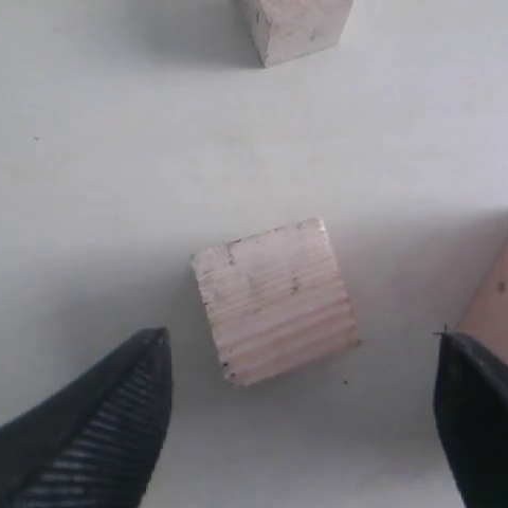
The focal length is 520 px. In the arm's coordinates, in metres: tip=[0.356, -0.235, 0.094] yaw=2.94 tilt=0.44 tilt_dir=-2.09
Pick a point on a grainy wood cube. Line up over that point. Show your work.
Grainy wood cube: pixel (279, 312)
Going straight down, the gripper lands at: (282, 331)
Gap right in the image ≈ -0.001 m
Gap up in the image ≈ 0.006 m
Image right, in the arm's axes = (cos(yaw), sin(yaw)) = (cos(2.94), sin(2.94)) = (-0.980, 0.200)
Image up, in the arm's axes = (-sin(yaw), cos(yaw)) = (-0.200, -0.980)
Move = gap right * image right + gap up * image up = -0.001 * (-0.980, 0.200) + 0.006 * (-0.200, -0.980) = (0.000, -0.006) m
Goal = tip + move = (0.356, -0.235) + (0.000, -0.006) = (0.356, -0.241) m
Length of the move = sqrt(0.000^2 + (-0.006)^2) = 0.006 m
Lined up to begin with (within 0.02 m)? 0.006 < 0.02, so yes
